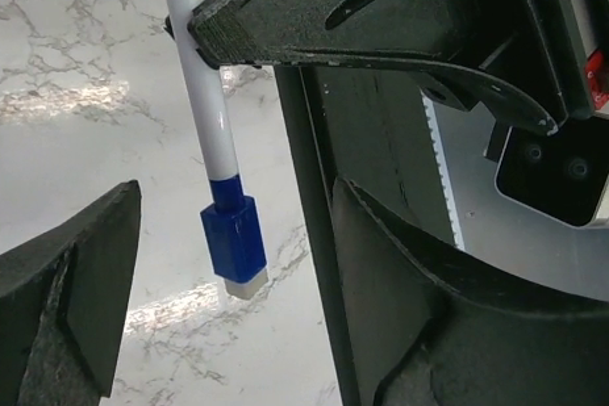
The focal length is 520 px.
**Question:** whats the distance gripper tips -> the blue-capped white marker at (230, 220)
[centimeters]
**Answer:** 0.9 cm

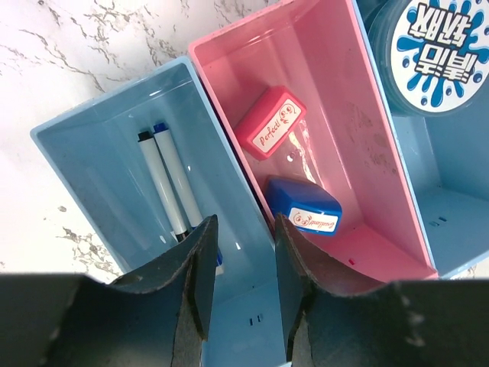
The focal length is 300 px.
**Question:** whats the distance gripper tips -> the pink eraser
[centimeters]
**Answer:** 5.4 cm

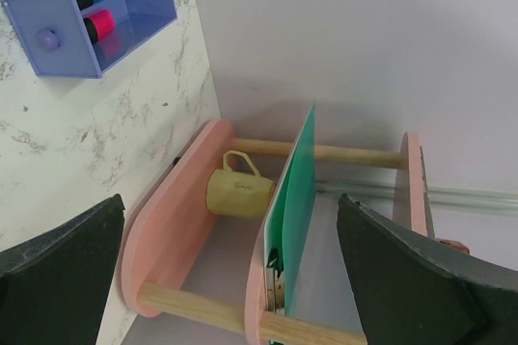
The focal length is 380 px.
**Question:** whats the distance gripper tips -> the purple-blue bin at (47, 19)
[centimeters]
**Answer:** 26.4 cm

